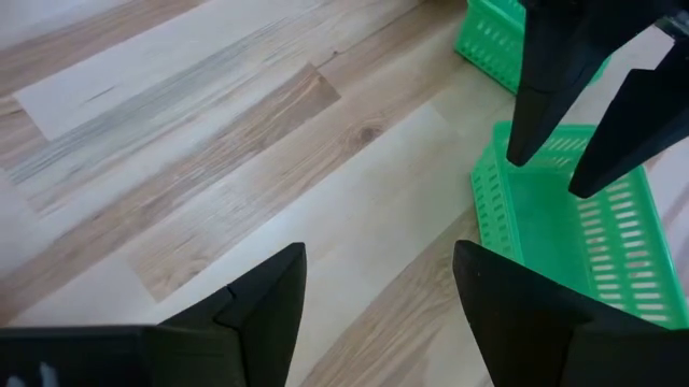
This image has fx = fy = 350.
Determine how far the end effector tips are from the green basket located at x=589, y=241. 25.2 centimeters
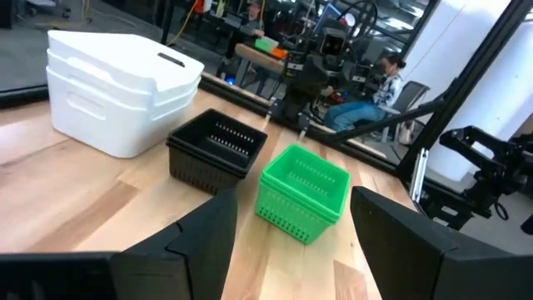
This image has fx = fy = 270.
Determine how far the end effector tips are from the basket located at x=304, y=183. 38.4 centimeters
